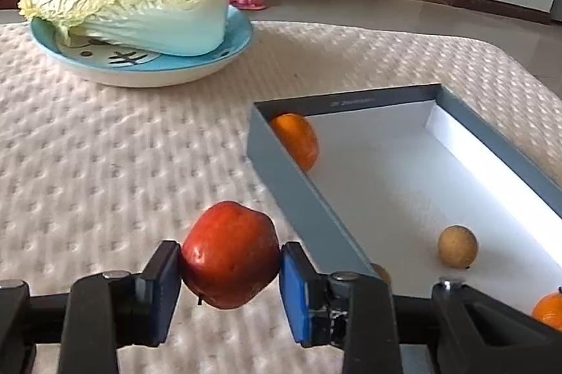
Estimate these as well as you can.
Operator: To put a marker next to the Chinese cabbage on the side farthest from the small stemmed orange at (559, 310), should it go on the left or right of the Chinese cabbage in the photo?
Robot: left
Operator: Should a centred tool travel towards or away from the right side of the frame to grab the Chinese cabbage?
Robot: away from
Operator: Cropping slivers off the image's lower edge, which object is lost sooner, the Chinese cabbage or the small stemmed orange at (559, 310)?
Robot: the small stemmed orange
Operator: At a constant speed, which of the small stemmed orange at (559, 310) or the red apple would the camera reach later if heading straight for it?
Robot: the small stemmed orange
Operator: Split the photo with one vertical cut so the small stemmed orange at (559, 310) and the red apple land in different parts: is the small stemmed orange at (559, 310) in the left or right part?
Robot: right
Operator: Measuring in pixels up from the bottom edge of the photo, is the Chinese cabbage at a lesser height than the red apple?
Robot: no
